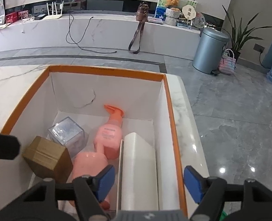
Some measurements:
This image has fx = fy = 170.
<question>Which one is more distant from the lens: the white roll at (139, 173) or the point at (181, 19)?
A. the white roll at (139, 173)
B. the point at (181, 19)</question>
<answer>B. the point at (181, 19)</answer>
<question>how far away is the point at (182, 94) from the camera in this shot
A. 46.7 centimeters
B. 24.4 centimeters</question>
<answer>A. 46.7 centimeters</answer>
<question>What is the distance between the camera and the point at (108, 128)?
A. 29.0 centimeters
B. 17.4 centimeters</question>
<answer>A. 29.0 centimeters</answer>
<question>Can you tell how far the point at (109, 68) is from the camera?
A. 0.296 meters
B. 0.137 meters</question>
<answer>A. 0.296 meters</answer>
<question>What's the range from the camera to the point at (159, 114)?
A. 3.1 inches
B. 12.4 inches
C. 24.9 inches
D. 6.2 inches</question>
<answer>B. 12.4 inches</answer>
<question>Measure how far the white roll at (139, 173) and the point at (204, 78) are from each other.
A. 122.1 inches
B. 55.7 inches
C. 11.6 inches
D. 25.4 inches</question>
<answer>B. 55.7 inches</answer>
